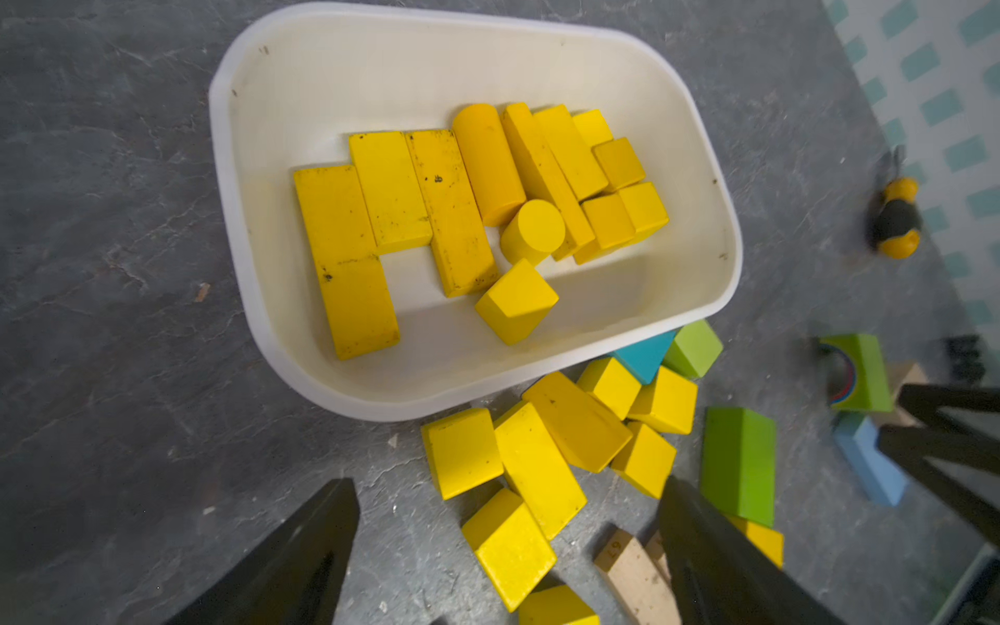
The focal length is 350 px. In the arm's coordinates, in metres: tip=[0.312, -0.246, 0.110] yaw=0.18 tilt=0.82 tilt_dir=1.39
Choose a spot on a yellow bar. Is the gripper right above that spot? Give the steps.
Yellow bar: at (538, 475)
Where the gripper would land: (452, 466)
Error right in the picture ≈ 0.049 m
Error up in the picture ≈ -0.009 m
Picture right, in the arm's axes = (cos(yaw), sin(yaw)) = (cos(0.18), sin(0.18)) = (0.984, 0.179)
Picture up, in the arm's axes = (-sin(yaw), cos(yaw)) = (-0.179, 0.984)
Move = error right · picture right + error up · picture up = 0.049 · (0.984, 0.179) + (-0.009) · (-0.179, 0.984) = (0.050, 0.000) m
Target = tip + move = (0.312, -0.246) + (0.050, 0.000) = (0.362, -0.246) m
Length of the move = √(0.050² + 0.000²) = 0.050 m
Lined up (within 0.02 m)? 0.050 ≥ 0.02, so no
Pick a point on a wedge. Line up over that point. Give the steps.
Wedge: at (576, 421)
Where the gripper would land: (452, 466)
Error right in the picture ≈ 0.068 m
Error up in the picture ≈ 0.017 m
Picture right, in the arm's axes = (cos(yaw), sin(yaw)) = (cos(0.18), sin(0.18)) = (0.984, 0.179)
Picture up, in the arm's axes = (-sin(yaw), cos(yaw)) = (-0.179, 0.984)
Move = error right · picture right + error up · picture up = 0.068 · (0.984, 0.179) + 0.017 · (-0.179, 0.984) = (0.064, 0.029) m
Target = tip + move = (0.312, -0.246) + (0.064, 0.029) = (0.376, -0.217) m
Length of the move = √(0.064² + 0.029²) = 0.070 m
Already lined up (within 0.02 m)? 0.070 ≥ 0.02, so no
